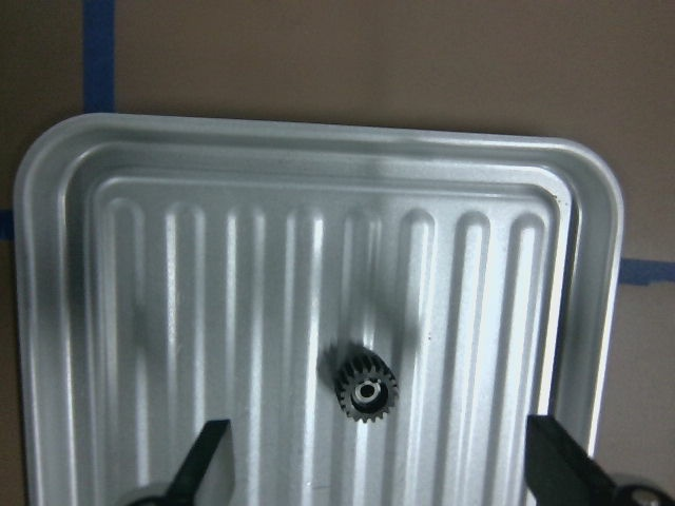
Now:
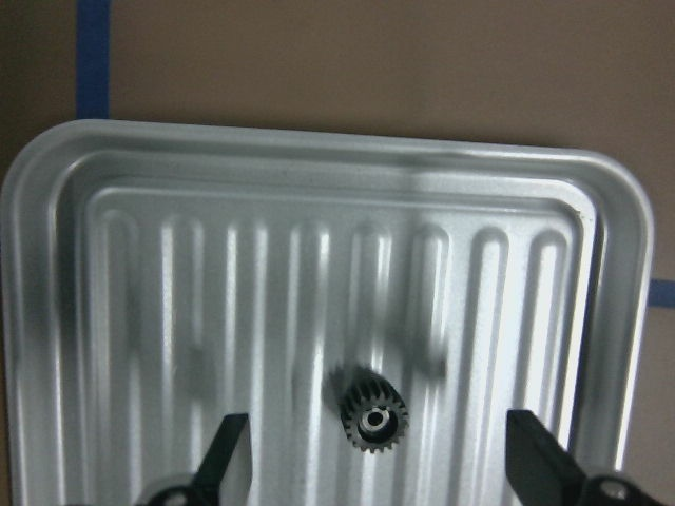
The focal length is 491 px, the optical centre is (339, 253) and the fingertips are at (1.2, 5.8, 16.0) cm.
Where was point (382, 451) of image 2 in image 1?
[374, 421]
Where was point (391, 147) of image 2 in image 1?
[380, 137]
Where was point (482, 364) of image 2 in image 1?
[466, 339]
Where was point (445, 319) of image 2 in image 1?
[432, 298]
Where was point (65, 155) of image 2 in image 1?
[74, 147]
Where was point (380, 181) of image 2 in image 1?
[370, 169]
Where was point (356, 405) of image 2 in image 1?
[350, 378]
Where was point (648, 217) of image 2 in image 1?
[618, 201]
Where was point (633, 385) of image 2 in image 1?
[606, 358]
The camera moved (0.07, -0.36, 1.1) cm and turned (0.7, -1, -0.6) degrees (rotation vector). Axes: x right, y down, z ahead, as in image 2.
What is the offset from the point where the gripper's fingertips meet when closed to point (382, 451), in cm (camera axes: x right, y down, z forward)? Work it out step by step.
Same point in image 1: (374, 421)
Lens distortion: small
Without the rotation = (374, 421) rotated by (-0.7, 1, 0.6) degrees = (381, 428)
Parallax in y = 428 - 451 = -23 px
Pixels from centre = 428 - 253 = 175 px
Depth = (focal length × move down - pixels from centre × move ahead) / parallax = (491 × (-0.36) - 175 × 1.1) / (-23) = (-176.76 - 192.5) / (-23) = -369.26 / (-23) = 16.1 cm
Right of the camera = (x - centre x) × depth / focal length = (382 - 339) × 16.1 / 491 = 1.4 cm
Down from the camera = (y - centre y) × depth / focal length = (451 - 253) × 16.1 / 491 = 6.5 cm
Offset = (right, down, depth) - fingertips = (1.4, 6.5, 16.1) - (1.2, 5.8, 16.0) = (0.2, 0.7, 0.1) cm
If I closed now, would that point be between the fingertips? yes
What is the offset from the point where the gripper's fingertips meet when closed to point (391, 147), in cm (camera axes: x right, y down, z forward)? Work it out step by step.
Same point in image 1: (380, 137)
Lens distortion: small
Without the rotation = (380, 137) rotated by (-0.7, 1, 0.6) degrees = (390, 144)
Parallax in y = 144 - 147 = -3 px, too small to triangulate
Depth by eye ≈ 14.9 cm
Right of the camera = (x - centre x) × depth / focal length = (391 - 339) × 14.9 / 491 = 1.6 cm
Down from the camera = (y - centre y) × depth / focal length = (147 - 253) × 14.9 / 491 = -3.2 cm
Offset = (right, down, depth) - fingertips = (1.6, -3.2, 14.9) - (1.2, 5.8, 16.0) = (0.4, -9.0, -1.1) cm
If I closed now, would that point be between the fingertips? no
